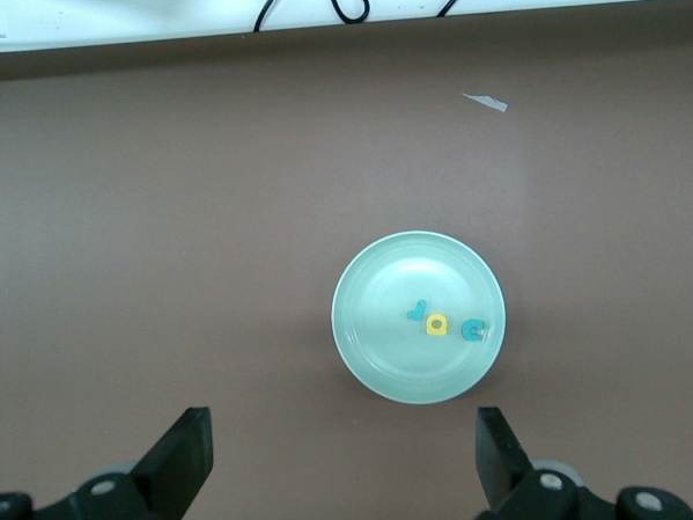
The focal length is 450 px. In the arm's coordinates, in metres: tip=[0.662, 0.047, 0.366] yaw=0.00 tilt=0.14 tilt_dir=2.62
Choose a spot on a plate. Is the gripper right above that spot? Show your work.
Plate: pixel (418, 306)
Going straight down, the gripper lands at: (403, 293)
Error right in the picture ≈ 0.017 m
Error up in the picture ≈ -0.015 m
Picture right, in the arm's axes = (cos(yaw), sin(yaw)) = (cos(0.00), sin(0.00)) = (1.000, 0.000)
Picture up, in the arm's axes = (-sin(yaw), cos(yaw)) = (0.000, 1.000)
Move = error right · picture right + error up · picture up = 0.017 · (1.000, 0.000) + (-0.015) · (0.000, 1.000) = (0.017, -0.015) m
Target = tip + move = (0.662, 0.047) + (0.017, -0.015) = (0.679, 0.032) m
Distance to move = √(0.017² + (-0.015)²) = 0.023 m
Lined up (within 0.02 m)? 0.023 ≥ 0.02, so no
